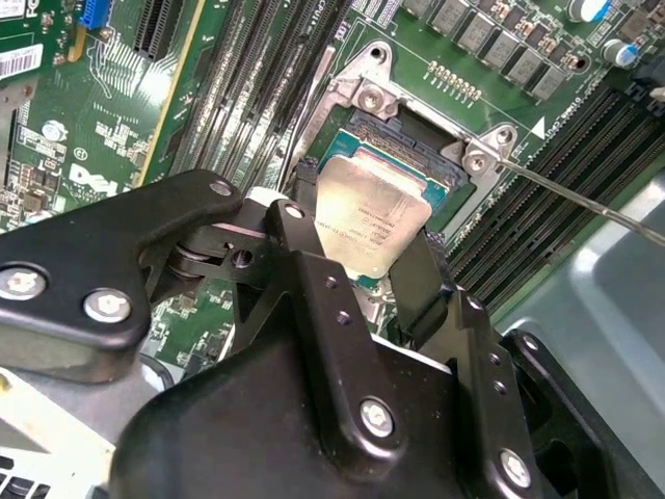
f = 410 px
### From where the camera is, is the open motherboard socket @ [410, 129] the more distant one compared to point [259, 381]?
yes

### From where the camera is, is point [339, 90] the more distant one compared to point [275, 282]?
yes

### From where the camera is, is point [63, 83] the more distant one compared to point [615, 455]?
yes

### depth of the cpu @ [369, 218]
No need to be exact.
148 millimetres

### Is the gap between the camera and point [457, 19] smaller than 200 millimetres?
yes

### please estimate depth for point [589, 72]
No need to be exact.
140 millimetres

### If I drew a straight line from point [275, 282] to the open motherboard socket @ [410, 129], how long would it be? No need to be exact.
87 millimetres

